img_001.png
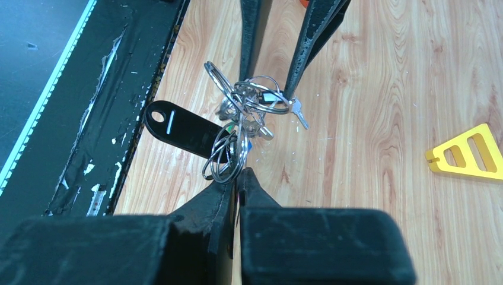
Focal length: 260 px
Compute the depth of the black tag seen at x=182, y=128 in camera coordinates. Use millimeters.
approx. 117 mm
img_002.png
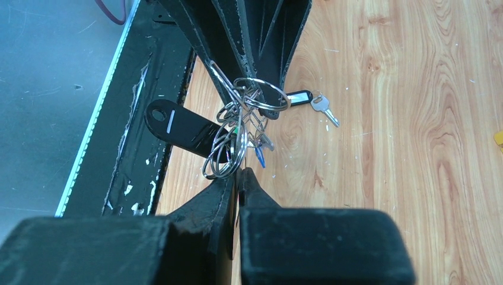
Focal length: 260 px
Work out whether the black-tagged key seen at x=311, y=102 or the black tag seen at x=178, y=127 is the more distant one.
the black-tagged key
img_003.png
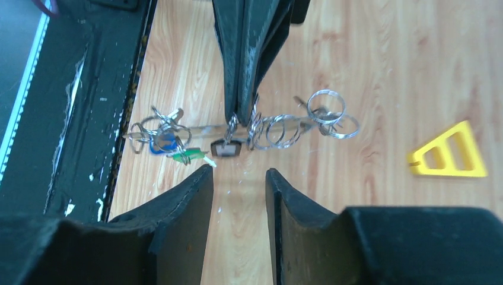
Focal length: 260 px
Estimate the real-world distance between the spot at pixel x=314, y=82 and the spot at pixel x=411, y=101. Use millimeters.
approx. 178 mm
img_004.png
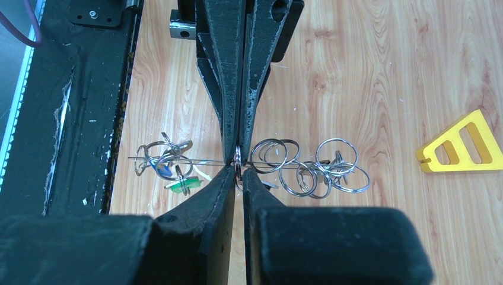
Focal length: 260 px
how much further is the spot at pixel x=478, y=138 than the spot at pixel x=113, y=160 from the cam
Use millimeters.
approx. 56 mm
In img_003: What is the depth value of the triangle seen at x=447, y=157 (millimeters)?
approx. 405 mm
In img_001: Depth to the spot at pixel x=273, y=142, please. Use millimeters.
approx. 368 mm
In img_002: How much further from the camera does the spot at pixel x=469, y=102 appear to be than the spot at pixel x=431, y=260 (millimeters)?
approx. 60 mm
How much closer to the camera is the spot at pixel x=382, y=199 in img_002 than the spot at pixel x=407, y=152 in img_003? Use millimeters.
97 mm
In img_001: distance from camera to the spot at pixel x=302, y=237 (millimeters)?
approx. 32 mm
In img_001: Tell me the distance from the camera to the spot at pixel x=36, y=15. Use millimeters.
approx. 366 mm
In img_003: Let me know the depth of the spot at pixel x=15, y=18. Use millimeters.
approx. 341 mm
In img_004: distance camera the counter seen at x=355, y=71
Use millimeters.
approx. 400 mm
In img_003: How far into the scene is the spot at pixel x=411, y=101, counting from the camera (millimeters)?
approx. 432 mm
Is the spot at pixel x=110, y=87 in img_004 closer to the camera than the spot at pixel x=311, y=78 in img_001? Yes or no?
yes
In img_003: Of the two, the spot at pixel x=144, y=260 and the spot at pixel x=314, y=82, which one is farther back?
the spot at pixel x=314, y=82
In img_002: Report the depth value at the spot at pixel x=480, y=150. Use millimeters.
approx. 325 mm
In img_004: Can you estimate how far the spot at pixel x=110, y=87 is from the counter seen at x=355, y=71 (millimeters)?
approx. 364 mm
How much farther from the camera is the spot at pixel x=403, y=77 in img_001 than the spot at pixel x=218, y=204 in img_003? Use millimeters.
101 mm
